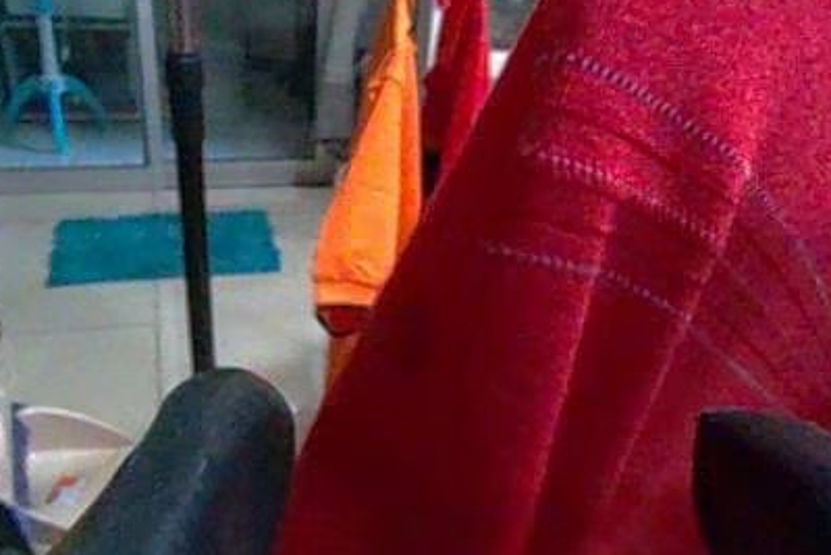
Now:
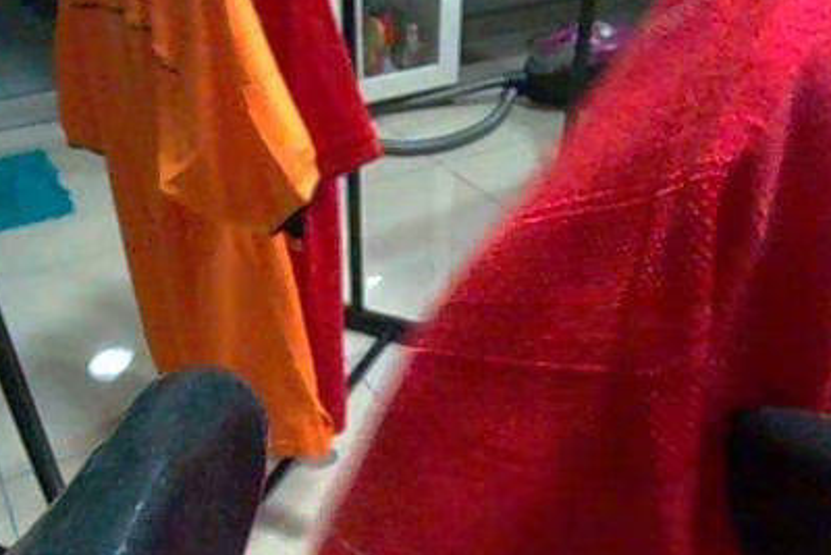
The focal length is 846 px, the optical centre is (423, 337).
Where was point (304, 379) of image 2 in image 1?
hidden
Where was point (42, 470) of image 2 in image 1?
hidden
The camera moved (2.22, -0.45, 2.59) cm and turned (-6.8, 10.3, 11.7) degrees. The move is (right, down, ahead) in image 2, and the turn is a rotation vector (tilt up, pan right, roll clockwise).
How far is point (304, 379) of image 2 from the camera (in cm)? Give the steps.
In image 1: hidden, so can't triangulate
Estimated depth ≈ 87.9 cm
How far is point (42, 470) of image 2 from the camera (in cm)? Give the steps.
In image 1: hidden, so can't triangulate
Estimated depth ≈ 80.4 cm
